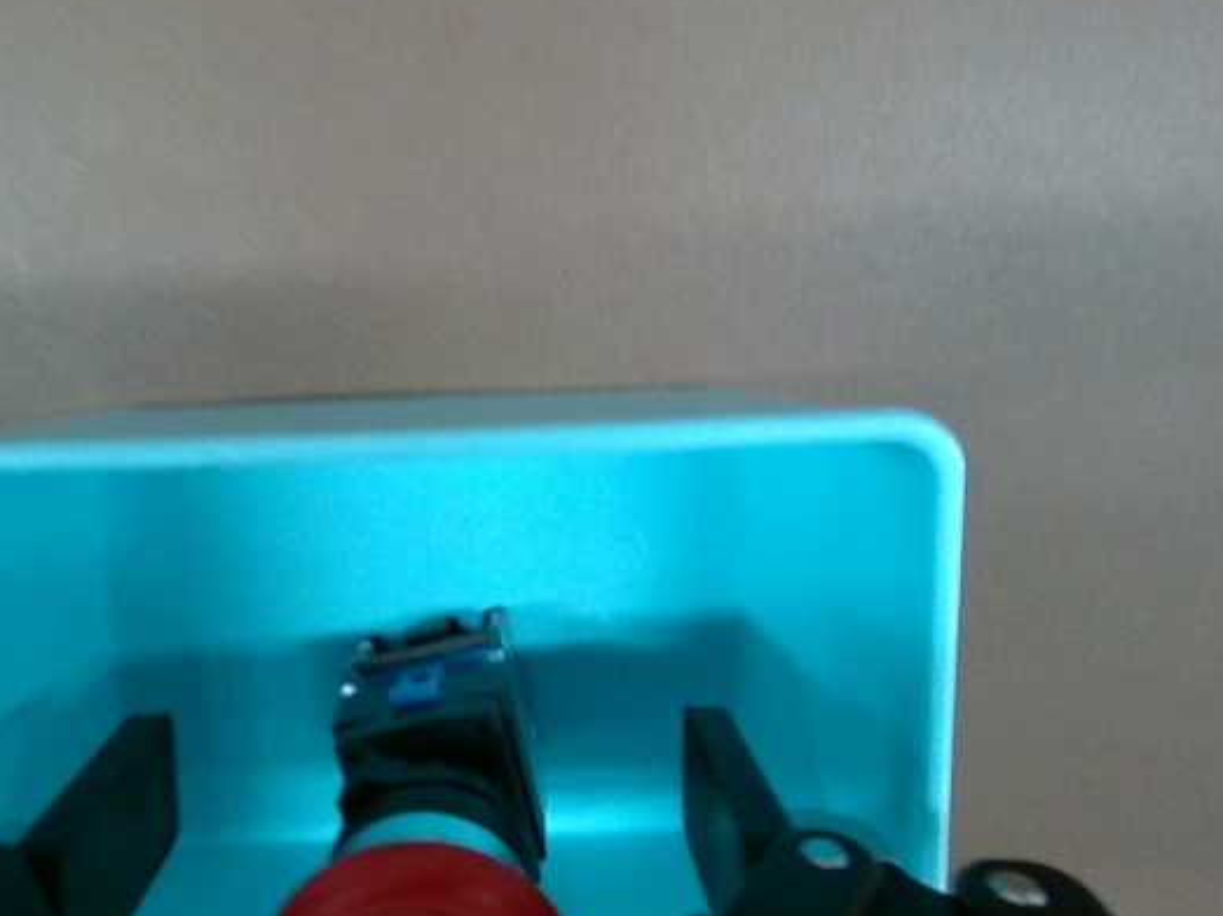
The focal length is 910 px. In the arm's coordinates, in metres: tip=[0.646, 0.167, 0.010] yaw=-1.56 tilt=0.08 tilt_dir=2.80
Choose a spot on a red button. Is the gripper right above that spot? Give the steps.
Red button: at (397, 891)
Spot straight below the gripper: (441, 681)
Gap right in the image ≈ 0.000 m
Gap up in the image ≈ 0.010 m, ignoring height (the point only appears below the landing spot because of the viewpoint)
Image right, in the arm's axes = (cos(yaw), sin(yaw)) = (cos(-1.56), sin(-1.56)) = (0.011, -1.000)
Image up, in the arm's axes = (-sin(yaw), cos(yaw)) = (1.000, 0.011)
Move = gap right × image right + gap up × image up = 0.000 × (0.011, -1.000) + 0.010 × (1.000, 0.011) = (0.010, 0.000) m
Goal = tip + move = (0.646, 0.167) + (0.010, 0.000) = (0.656, 0.167) m
Distance to move = √(0.010² + 0.000²) = 0.010 m
Lined up (within 0.02 m)? 0.010 < 0.02, so yes
